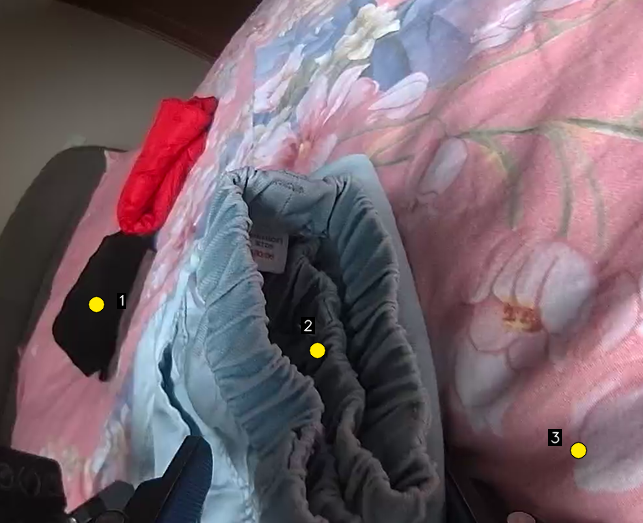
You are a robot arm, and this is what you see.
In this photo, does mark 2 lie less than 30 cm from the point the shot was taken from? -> Yes
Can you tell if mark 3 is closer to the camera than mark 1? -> Yes
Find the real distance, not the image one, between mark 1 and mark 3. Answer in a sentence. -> From mark 1 to mark 3 it is 66.4 cm.
